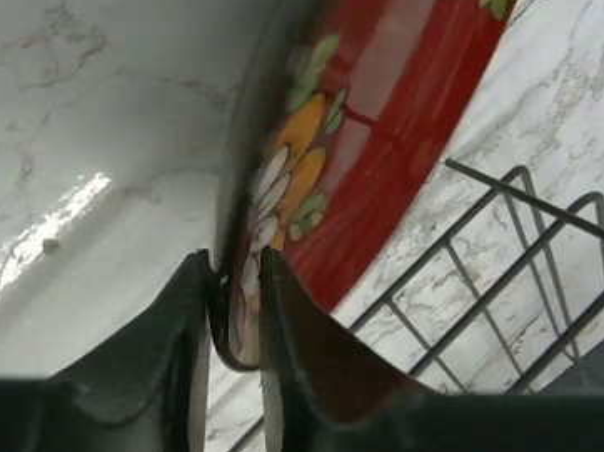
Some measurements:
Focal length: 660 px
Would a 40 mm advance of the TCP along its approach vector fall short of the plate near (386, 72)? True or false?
true

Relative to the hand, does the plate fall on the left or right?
right

